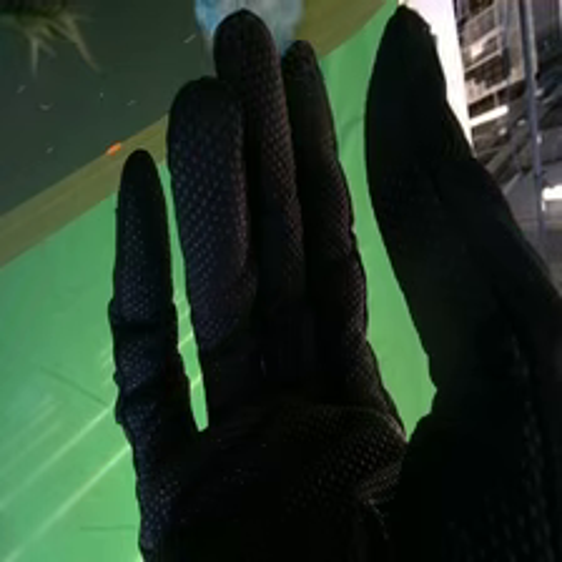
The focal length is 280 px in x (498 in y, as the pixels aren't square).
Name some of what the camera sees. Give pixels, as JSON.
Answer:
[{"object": "pale blue bloom", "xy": [284, 18]}]

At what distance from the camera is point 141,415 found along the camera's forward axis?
10.6 cm
